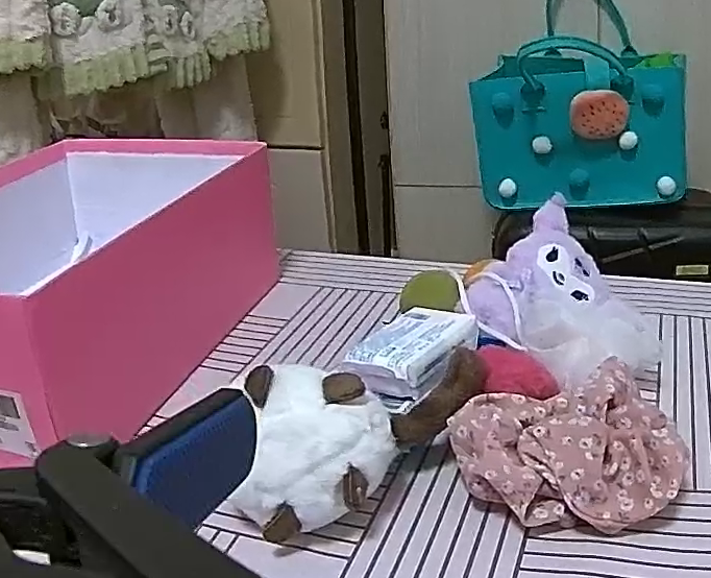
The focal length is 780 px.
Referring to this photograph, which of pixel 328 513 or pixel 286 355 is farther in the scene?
pixel 286 355

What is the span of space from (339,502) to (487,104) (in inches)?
31.23

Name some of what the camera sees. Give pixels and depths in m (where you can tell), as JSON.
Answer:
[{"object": "white plush", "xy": [316, 442], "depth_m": 0.315}, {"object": "teal bag", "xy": [577, 124], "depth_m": 0.962}, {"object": "purple plush", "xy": [561, 286]}, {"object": "open pink box", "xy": [118, 302], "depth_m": 0.412}, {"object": "floral pink cloth", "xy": [577, 458], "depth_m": 0.310}]

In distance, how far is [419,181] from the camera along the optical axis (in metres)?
1.275

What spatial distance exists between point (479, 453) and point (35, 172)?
1.417 feet

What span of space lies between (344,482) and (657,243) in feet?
2.567

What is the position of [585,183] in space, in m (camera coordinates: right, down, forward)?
(0.311, -0.143, 1.019)

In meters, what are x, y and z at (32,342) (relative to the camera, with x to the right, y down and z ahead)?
(-0.155, 0.027, 0.348)

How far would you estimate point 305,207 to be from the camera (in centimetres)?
149.5

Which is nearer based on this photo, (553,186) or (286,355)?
(286,355)

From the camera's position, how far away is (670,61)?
1010 mm

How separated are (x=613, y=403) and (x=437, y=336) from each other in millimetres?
108

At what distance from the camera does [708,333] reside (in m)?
0.465

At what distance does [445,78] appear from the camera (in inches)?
46.85

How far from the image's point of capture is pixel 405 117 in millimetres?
1237

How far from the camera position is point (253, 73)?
1422 mm

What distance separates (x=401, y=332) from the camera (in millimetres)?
422

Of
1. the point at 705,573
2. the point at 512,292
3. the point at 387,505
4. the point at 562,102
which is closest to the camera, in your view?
the point at 705,573
